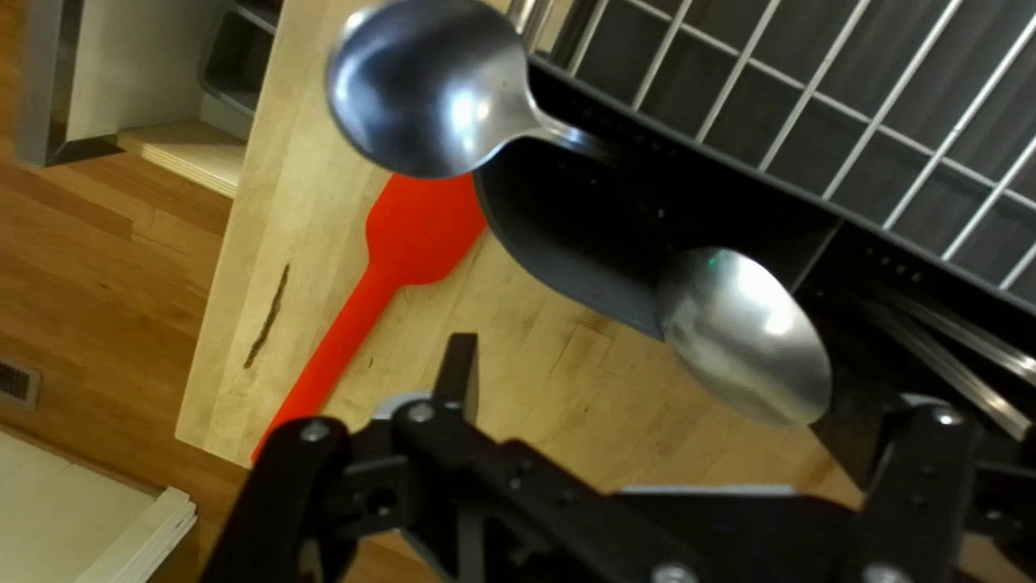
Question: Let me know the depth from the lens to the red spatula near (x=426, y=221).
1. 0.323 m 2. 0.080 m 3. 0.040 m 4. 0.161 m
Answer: 1

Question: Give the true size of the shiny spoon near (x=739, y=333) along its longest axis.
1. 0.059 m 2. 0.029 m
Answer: 1

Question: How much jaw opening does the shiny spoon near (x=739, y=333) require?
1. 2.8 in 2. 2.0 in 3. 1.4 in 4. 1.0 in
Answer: 3

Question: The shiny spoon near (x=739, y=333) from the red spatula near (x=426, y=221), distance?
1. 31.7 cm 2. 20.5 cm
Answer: 2

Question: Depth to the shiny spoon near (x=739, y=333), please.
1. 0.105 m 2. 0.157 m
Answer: 2

